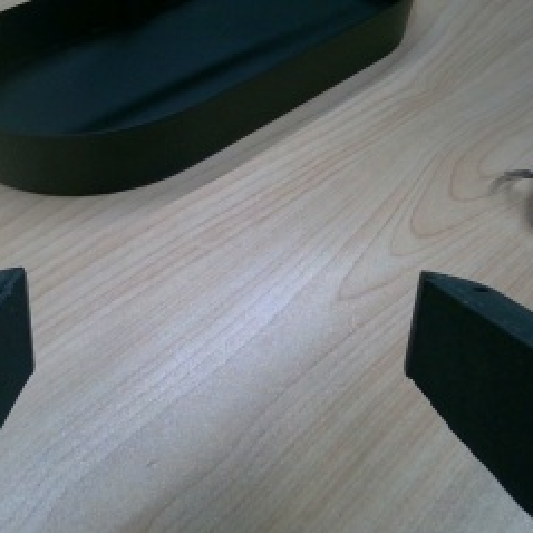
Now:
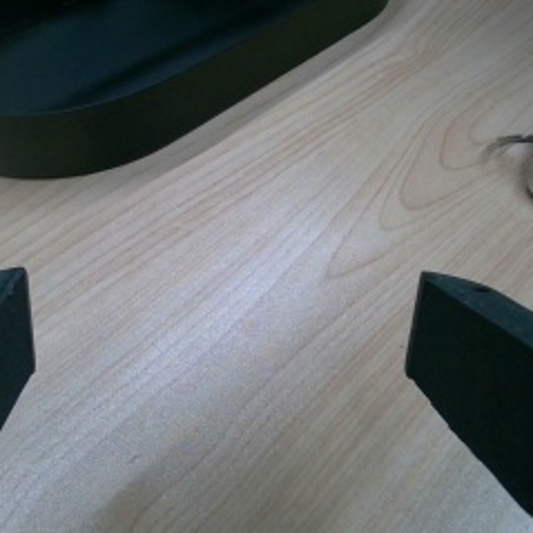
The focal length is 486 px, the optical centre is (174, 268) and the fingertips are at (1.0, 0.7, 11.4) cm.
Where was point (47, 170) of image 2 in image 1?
[73, 188]
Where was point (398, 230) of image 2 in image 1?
[407, 257]
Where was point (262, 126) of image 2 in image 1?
[279, 152]
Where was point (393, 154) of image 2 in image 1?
[404, 185]
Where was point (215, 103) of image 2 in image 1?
[235, 130]
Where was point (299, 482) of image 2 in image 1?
[309, 492]
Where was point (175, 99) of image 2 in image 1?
[197, 125]
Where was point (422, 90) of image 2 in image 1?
[434, 124]
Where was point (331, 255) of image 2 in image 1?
[342, 278]
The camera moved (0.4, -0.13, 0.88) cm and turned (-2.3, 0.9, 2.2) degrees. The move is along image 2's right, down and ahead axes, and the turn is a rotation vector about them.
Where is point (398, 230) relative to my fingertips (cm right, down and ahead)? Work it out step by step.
Same point in image 1: (407, 257)
Lens distortion: small
Without the rotation = (407, 257) rotated by (2.3, -0.9, -2.2) degrees = (397, 229)
Shift in x = 397 - 398 = -1 px, too small to triangulate
Depth by eye ≈ 17.1 cm
Right of the camera = (x - centre x) · depth / focal length = (398 - 174) · 17.1 / 486 = 7.9 cm
Down from the camera = (y - centre y) · depth / focal length = (230 - 268) · 17.1 / 486 = -1.3 cm
From the fingertips = (right, down, depth) - fingertips = (7.9, -1.3, 17.1) - (1.0, 0.7, 11.4) = (6.9, -2.0, 5.7) cm
Would closing now pinch that exact spot? no
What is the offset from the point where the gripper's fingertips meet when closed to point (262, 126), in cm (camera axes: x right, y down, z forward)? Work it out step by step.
Same point in image 1: (279, 152)
Lens distortion: small
Without the rotation = (279, 152) rotated by (2.3, -0.9, -2.2) degrees = (267, 128)
Shift in x = 267 - 262 = 5 px, too small to triangulate
Depth by eye ≈ 21.4 cm
Right of the camera = (x - centre x) · depth / focal length = (262 - 174) · 21.4 / 486 = 3.9 cm
Down from the camera = (y - centre y) · depth / focal length = (126 - 268) · 21.4 / 486 = -6.3 cm
From the fingertips = (right, down, depth) - fingertips = (3.9, -6.3, 21.4) - (1.0, 0.7, 11.4) = (2.9, -7.0, 10.0) cm
Would closing now pinch that exact spot? no
